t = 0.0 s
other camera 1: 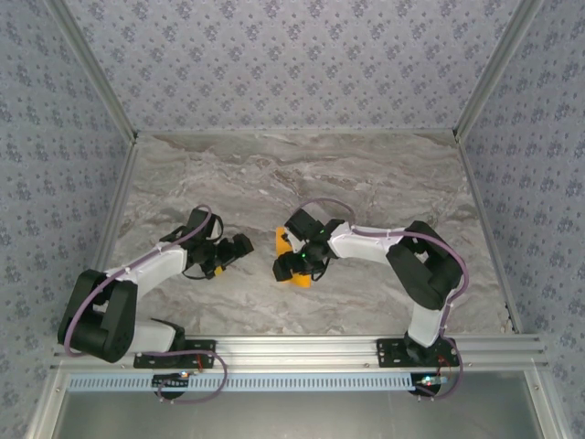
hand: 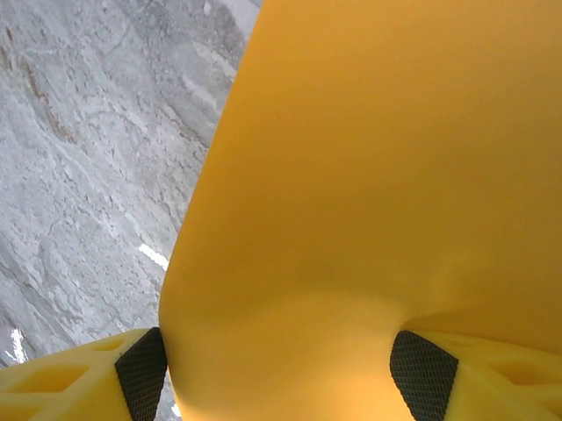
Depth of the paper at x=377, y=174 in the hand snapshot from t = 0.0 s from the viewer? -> 0.077 m
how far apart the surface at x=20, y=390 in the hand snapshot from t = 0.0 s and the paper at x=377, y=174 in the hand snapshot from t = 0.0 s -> 0.083 m
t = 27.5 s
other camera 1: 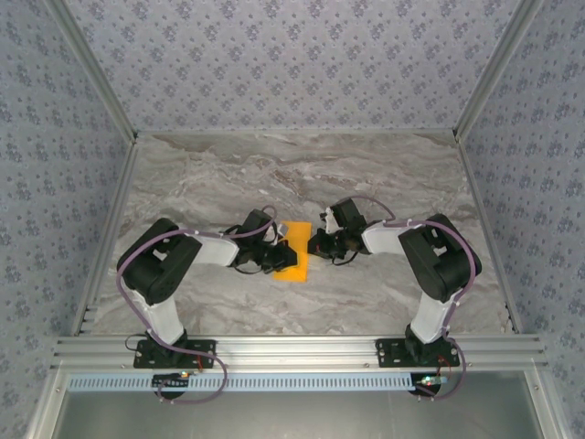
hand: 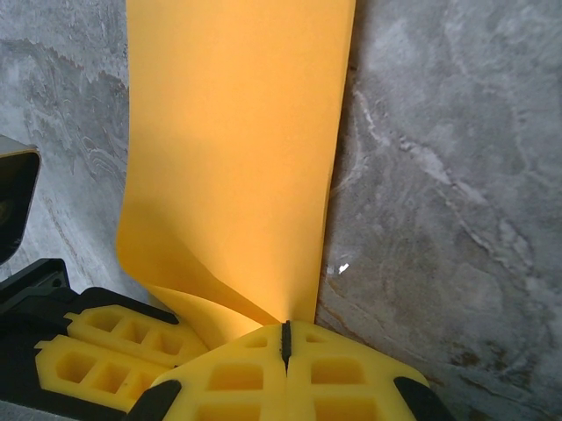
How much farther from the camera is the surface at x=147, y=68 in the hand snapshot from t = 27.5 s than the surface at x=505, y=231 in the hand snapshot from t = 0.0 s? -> 0.045 m
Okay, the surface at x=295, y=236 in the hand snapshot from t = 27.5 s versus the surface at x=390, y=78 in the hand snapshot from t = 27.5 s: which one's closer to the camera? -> the surface at x=390, y=78 in the hand snapshot from t = 27.5 s
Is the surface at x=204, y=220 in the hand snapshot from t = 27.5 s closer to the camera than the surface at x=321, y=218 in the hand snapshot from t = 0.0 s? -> no
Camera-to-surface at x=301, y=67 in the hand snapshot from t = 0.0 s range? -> 0.077 m
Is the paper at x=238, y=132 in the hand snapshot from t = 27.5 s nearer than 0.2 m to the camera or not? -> yes
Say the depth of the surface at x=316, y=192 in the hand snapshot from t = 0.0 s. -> 0.083 m
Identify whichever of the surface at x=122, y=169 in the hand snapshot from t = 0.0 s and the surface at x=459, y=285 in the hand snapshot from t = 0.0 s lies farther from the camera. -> the surface at x=122, y=169 in the hand snapshot from t = 0.0 s
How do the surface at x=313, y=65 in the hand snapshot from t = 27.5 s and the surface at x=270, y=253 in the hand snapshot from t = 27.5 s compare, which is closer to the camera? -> the surface at x=313, y=65 in the hand snapshot from t = 27.5 s
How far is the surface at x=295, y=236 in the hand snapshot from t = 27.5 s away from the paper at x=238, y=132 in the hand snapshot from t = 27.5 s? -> 0.032 m
